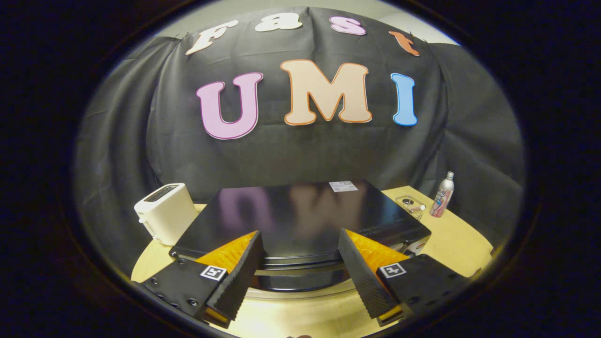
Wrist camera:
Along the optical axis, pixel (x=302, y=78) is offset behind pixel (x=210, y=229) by 0.288 m.
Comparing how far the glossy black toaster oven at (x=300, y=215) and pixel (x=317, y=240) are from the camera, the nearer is pixel (x=317, y=240).
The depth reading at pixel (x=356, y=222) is 0.185 m.
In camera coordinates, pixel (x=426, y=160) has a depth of 0.673 m.
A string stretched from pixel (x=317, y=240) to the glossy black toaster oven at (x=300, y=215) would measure 0.057 m.
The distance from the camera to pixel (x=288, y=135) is 0.554 m.
